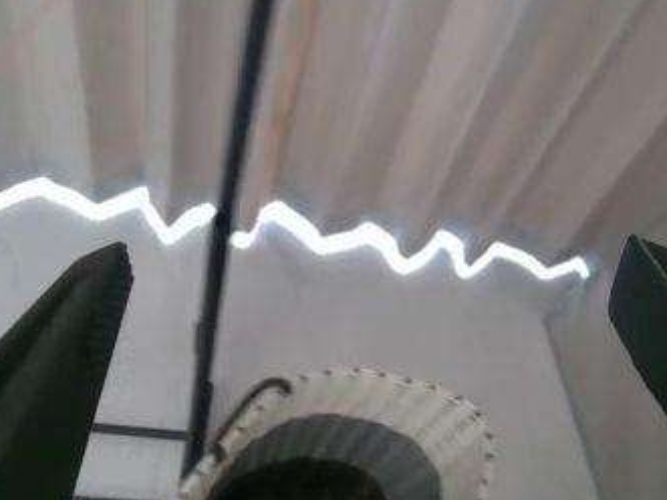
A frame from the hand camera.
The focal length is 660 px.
the surface at x=89, y=69 z-depth ... 1.22 metres.
distance the surface at x=37, y=204 to the surface at x=89, y=69 ... 0.43 metres.
far object the surface at x=269, y=365 vs the surface at x=142, y=466 ... The surface at x=269, y=365.
camera depth of the surface at x=621, y=369 ... 1.41 metres.
est. distance the surface at x=269, y=365 to the surface at x=621, y=369 ... 0.76 metres.
range to the surface at x=37, y=204 ... 1.49 metres.
depth of the surface at x=323, y=281 ... 1.56 metres.
distance camera to the surface at x=543, y=462 ... 1.42 metres.
